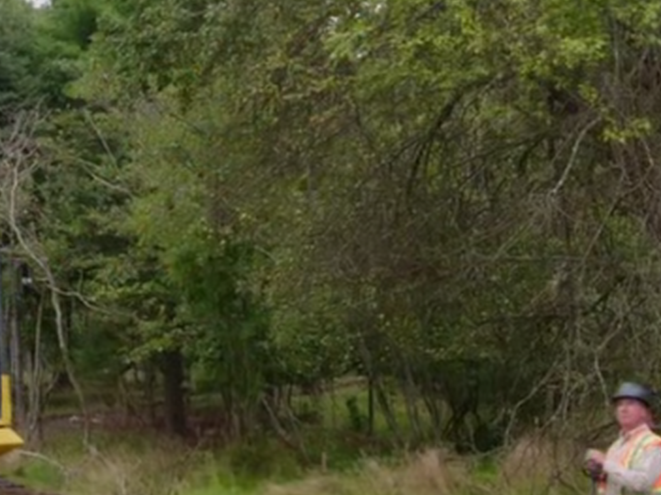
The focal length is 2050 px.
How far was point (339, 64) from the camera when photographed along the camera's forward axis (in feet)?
49.2

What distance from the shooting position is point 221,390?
3598 centimetres

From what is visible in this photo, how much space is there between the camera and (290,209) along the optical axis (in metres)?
16.1

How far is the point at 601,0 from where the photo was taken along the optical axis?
13.0 m

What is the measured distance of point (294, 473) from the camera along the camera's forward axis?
30331 millimetres

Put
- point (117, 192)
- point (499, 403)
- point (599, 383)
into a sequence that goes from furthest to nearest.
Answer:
point (117, 192)
point (499, 403)
point (599, 383)

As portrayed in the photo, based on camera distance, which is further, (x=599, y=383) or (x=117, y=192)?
(x=117, y=192)

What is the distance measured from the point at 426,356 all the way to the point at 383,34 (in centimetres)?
580

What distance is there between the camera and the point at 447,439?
3179 centimetres

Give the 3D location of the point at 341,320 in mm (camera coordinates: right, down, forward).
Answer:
(93, 620, 17356)

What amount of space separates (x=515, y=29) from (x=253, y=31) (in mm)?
2559

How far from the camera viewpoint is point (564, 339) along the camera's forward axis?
1501 cm

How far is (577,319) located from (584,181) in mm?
1008

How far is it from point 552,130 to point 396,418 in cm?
2339

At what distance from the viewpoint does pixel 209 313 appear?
3240cm

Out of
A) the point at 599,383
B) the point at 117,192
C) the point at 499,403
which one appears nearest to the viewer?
the point at 599,383

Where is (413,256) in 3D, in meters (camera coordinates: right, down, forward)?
(0.62, 0.07, 15.56)

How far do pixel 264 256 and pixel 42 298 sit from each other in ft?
47.9

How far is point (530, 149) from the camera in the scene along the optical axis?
596 inches

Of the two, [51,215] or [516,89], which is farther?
[51,215]

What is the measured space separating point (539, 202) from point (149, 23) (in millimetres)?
4126

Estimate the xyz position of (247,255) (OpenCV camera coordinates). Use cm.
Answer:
(-115, 10, 2837)
